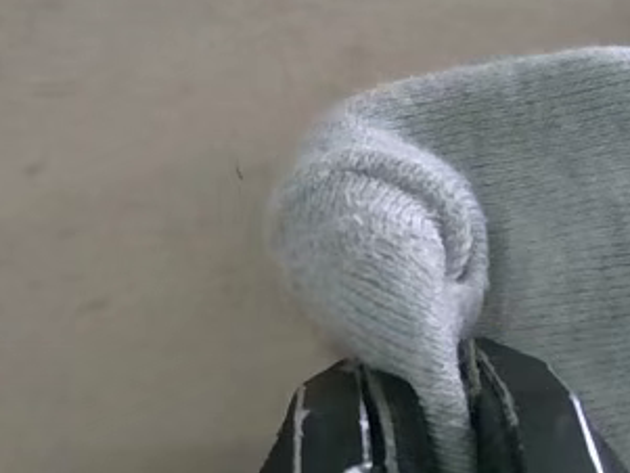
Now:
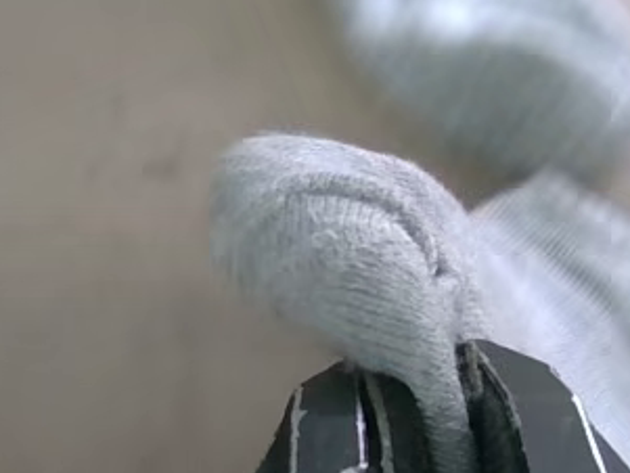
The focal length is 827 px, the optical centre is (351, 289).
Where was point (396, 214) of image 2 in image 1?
moved
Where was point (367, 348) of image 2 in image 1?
moved
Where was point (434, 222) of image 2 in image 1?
moved
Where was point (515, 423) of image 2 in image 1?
on the gripper
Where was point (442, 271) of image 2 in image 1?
moved
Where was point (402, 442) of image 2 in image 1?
on the gripper
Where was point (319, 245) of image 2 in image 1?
moved
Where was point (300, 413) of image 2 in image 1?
on the gripper
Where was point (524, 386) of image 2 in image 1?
on the gripper
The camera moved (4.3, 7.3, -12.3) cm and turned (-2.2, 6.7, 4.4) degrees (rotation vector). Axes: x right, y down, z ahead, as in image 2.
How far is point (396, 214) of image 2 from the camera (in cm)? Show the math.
In image 1: it moved, so can't triangulate
Depth by eye ≈ 9.1 cm
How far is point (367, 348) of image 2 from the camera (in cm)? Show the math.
In image 1: it moved, so can't triangulate
Depth by eye ≈ 8.3 cm
